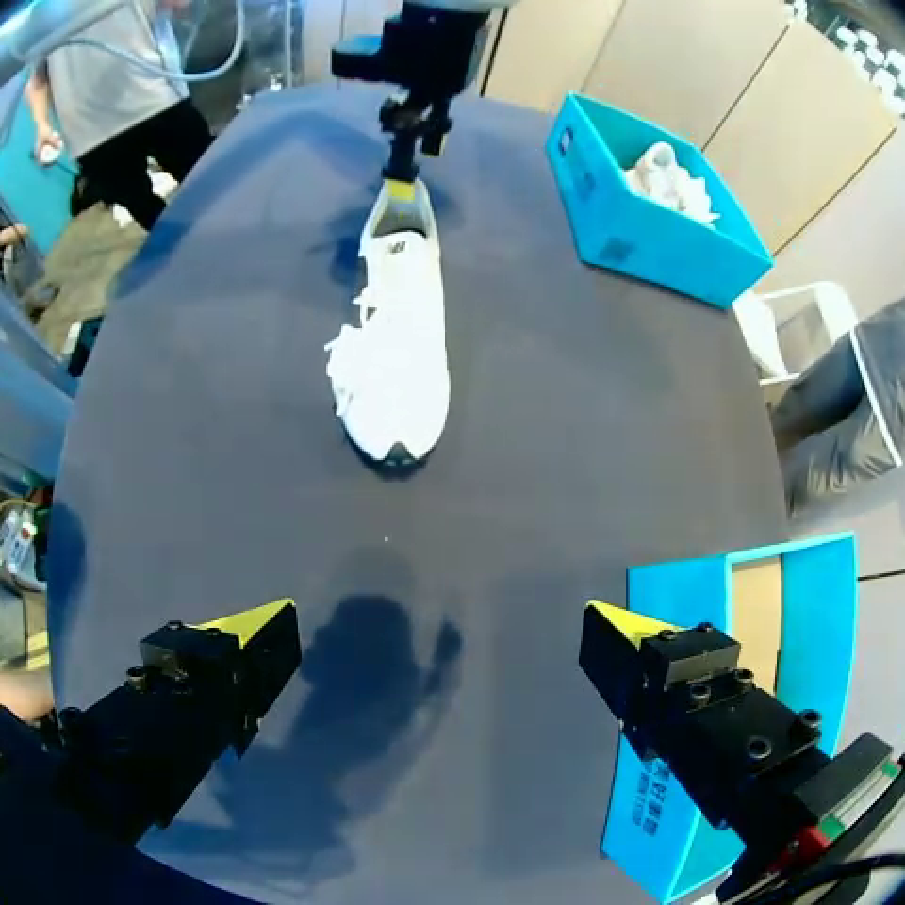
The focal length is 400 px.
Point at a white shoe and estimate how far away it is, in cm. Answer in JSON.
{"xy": [387, 366], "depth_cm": 31.2}
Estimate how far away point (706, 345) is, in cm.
48.6
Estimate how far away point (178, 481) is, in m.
0.325
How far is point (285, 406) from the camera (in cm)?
36.3
